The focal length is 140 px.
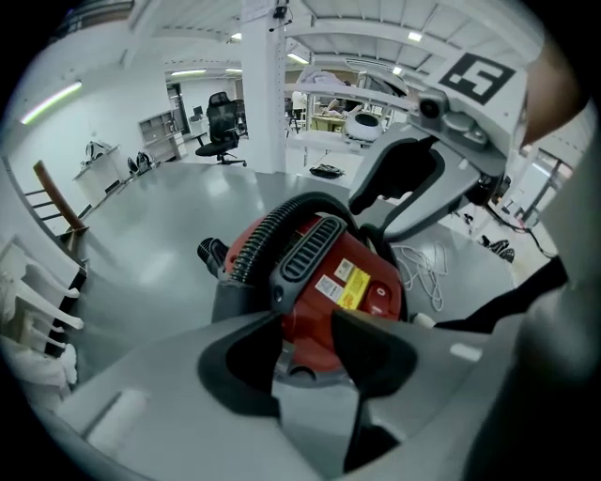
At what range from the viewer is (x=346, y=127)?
89.3cm

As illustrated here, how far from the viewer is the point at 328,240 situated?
159mm

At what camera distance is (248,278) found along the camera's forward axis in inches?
4.87

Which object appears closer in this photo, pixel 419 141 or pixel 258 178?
pixel 419 141

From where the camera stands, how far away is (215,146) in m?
1.575

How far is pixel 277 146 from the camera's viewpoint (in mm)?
1076

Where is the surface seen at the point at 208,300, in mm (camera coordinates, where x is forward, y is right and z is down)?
(531, -432, 272)

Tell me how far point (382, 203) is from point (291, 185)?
2.473ft

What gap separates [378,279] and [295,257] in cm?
12.6

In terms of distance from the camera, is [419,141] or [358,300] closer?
[419,141]

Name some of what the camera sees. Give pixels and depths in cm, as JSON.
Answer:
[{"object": "hose", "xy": [272, 235], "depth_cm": 14.6}]

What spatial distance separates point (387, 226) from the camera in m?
0.103

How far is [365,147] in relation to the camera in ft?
2.854

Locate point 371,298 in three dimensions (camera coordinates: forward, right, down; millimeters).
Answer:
(162, 85, 75)

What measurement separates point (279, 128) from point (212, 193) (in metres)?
0.778

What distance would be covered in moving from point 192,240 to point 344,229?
92.5 centimetres

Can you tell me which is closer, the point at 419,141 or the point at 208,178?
the point at 419,141

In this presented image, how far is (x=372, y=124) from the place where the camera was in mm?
818
